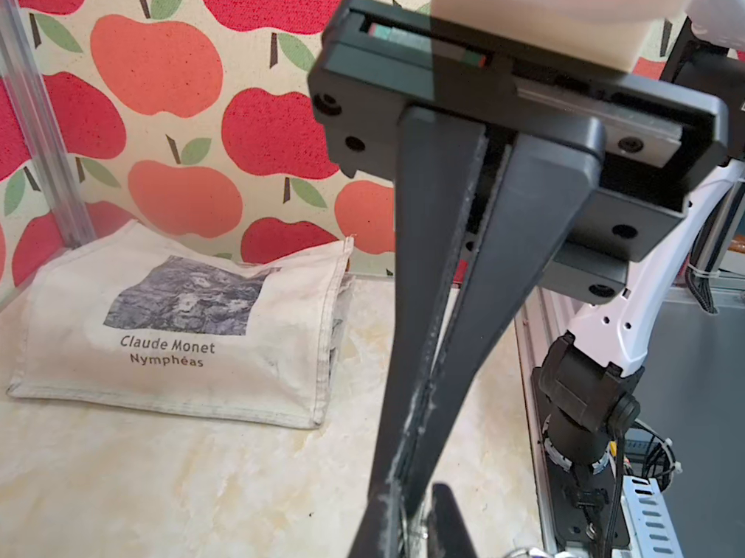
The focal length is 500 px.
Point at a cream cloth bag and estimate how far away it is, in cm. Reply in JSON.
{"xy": [165, 329], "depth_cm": 56.0}
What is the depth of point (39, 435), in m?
0.533
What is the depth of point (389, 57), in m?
0.115
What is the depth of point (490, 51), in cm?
11.9
